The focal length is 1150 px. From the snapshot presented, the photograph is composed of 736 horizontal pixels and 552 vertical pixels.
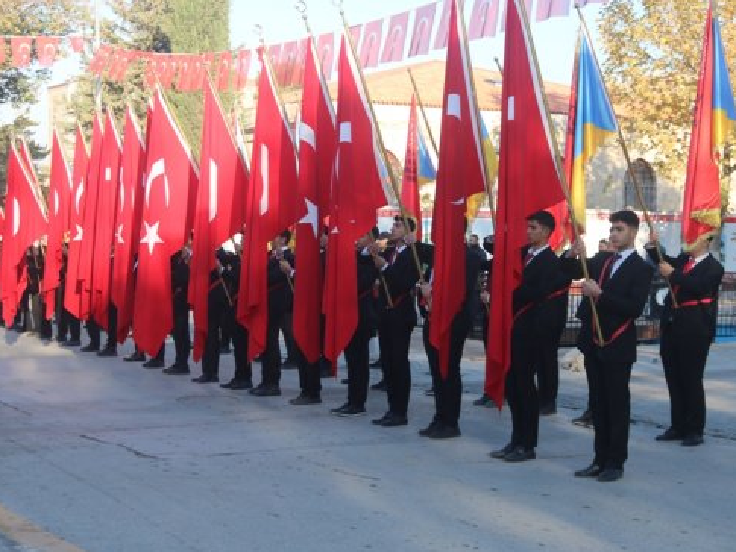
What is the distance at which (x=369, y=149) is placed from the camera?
10.5 m

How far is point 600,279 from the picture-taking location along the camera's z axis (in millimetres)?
8137

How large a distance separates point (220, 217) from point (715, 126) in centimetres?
560

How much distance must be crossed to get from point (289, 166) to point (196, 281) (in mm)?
1767

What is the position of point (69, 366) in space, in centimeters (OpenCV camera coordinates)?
(-375, 113, 1455)

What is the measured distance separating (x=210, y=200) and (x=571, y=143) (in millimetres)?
4075

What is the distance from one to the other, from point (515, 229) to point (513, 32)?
154 cm

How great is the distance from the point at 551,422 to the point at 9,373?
673cm

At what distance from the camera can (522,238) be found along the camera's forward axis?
28.1 feet

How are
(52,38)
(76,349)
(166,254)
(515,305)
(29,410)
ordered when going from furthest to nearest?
(52,38), (76,349), (166,254), (29,410), (515,305)

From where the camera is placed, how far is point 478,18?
14143 mm

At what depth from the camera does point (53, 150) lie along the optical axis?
55.5 ft

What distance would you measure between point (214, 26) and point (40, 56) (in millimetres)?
13576

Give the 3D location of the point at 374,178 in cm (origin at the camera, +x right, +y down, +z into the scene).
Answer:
(6, -89, 1047)

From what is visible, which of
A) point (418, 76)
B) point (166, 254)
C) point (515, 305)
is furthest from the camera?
point (418, 76)

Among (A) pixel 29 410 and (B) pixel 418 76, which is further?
(B) pixel 418 76

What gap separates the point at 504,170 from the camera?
8690 millimetres

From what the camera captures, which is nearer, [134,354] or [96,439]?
[96,439]

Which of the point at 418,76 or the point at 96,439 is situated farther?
the point at 418,76

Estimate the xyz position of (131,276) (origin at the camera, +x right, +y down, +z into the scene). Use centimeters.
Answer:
(-288, 1, 1408)

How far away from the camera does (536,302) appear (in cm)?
862

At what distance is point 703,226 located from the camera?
890 centimetres

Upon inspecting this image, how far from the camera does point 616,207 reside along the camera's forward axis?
5263cm
